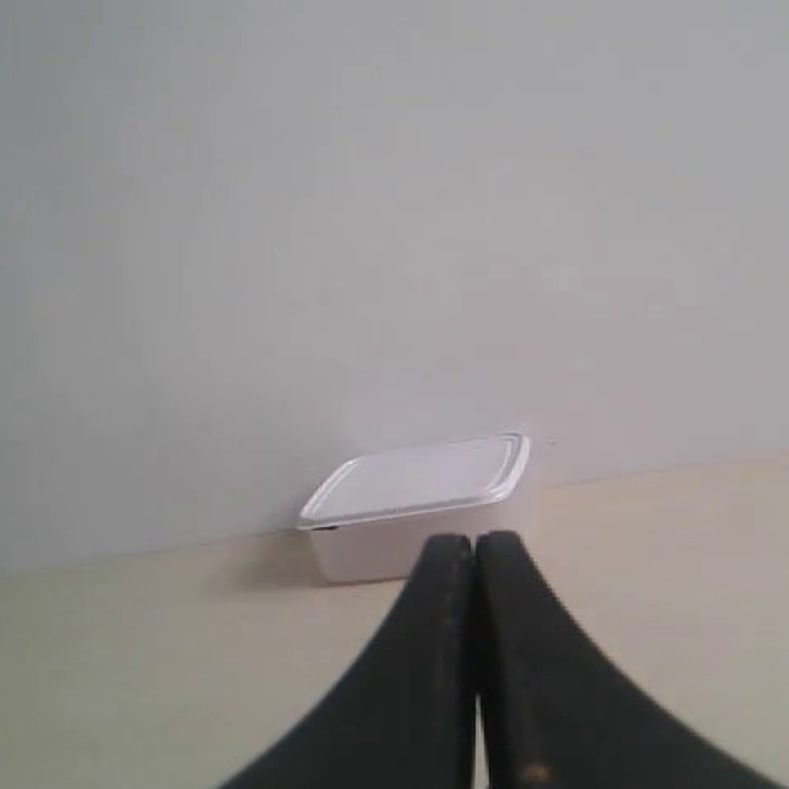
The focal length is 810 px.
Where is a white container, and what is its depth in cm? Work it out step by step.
Pixel: (372, 517)
Opposite edges: (307, 531), (524, 488)
Apparent size = sqrt((524 - 307)**2 + (531 - 488)**2) = 221 px
Real size ~ 18.7 cm
Distance = focal length * real size / apparent size = 810 * 18.7 / 221 = 68.5 cm
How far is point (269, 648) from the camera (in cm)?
62.6
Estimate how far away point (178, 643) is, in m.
0.670
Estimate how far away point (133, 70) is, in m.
0.716
